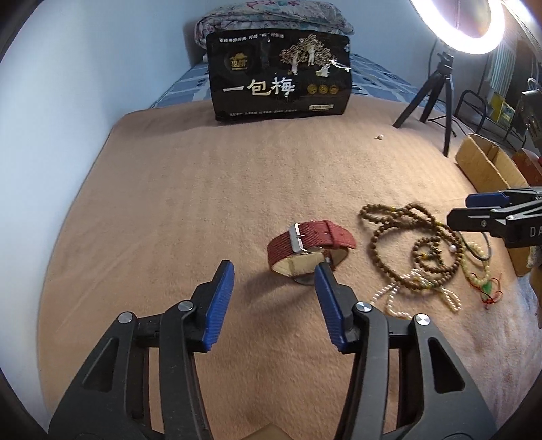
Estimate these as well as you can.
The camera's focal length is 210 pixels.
What's the depth of the point at (146, 249) in this frame? That's 17.1 cm.
I'd like the distance from the camera to the point at (309, 277). Estimated at 15.8 cm.
How much farther off is the point at (353, 181) than the point at (116, 238)? Just about 4.9 cm.
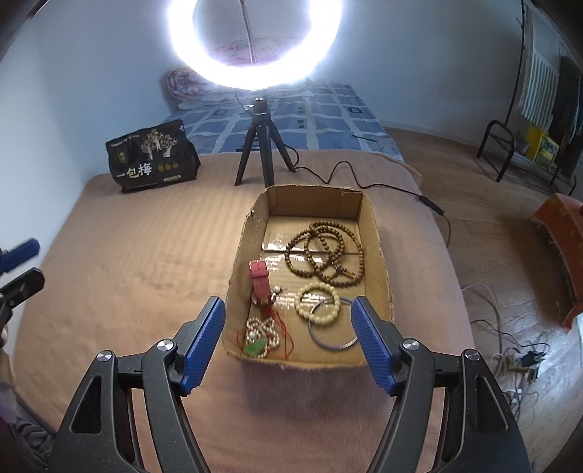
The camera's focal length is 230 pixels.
What's the depth of the point at (257, 78) in this frame? That's 27.8 cm.
I'd like the distance from the camera to the point at (311, 196). Estimated at 36.0 cm.
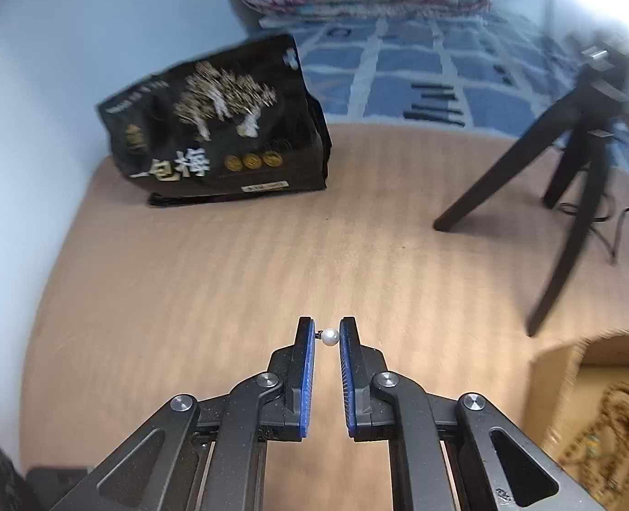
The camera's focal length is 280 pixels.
What's the depth of the point at (228, 388) in this frame? That's 19.3 cm.
I'd like the distance from the camera to the point at (118, 271). Estimated at 28.0 cm.
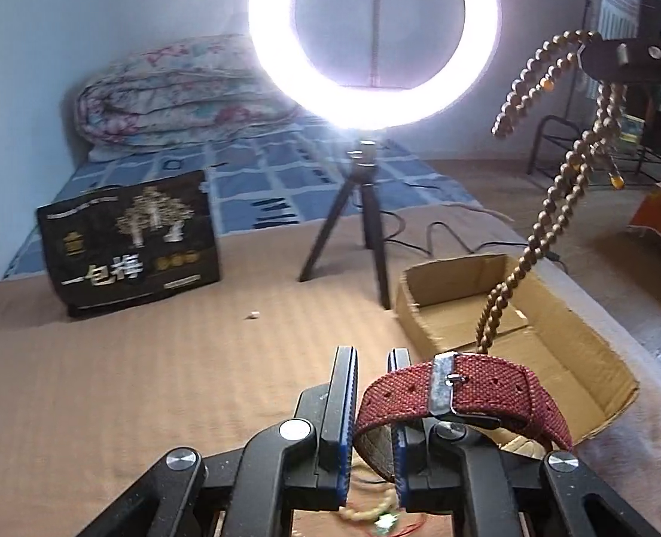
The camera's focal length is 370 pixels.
What's the depth of the point at (477, 470) in this frame? That's 6.1 cm.
I'd like the distance from the camera to the point at (175, 121). Estimated at 95.0 cm.
